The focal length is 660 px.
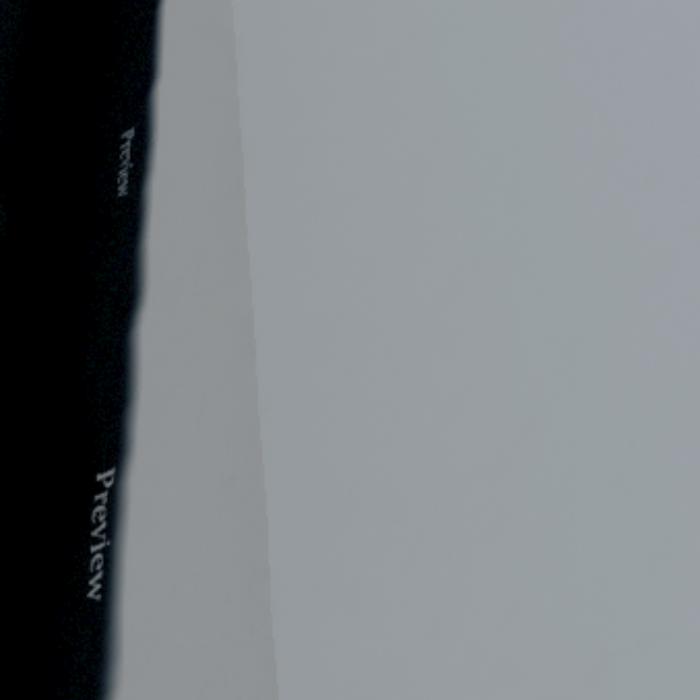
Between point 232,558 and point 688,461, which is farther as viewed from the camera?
point 232,558

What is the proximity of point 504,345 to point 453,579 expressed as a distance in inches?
28.4

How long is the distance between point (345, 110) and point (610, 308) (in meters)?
1.61

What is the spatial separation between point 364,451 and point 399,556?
1.20ft

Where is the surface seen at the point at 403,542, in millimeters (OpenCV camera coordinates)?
(178, 582, 2154)

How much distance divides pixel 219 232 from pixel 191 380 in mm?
904

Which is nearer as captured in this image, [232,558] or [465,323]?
[465,323]

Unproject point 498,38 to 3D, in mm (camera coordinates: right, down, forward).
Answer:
(626, -1317, 2587)

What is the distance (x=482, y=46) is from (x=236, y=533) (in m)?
2.39

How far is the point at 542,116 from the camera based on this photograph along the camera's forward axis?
2.35 meters

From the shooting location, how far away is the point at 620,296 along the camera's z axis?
1.98 m

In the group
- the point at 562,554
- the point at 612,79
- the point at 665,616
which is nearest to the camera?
the point at 665,616

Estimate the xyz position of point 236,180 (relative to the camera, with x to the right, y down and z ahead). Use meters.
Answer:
(-0.68, -1.05, 4.00)

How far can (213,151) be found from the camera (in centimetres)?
423

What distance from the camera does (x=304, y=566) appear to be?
2.35 meters

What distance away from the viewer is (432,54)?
276cm

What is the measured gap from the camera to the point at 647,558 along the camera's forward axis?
1749 mm

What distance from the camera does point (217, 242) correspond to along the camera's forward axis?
3.92 meters

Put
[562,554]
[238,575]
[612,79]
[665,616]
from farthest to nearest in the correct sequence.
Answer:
[238,575]
[612,79]
[562,554]
[665,616]

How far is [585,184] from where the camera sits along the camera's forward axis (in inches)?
84.9

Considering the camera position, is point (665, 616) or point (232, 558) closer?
point (665, 616)

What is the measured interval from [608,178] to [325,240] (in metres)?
1.17

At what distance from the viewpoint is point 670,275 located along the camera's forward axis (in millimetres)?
1909
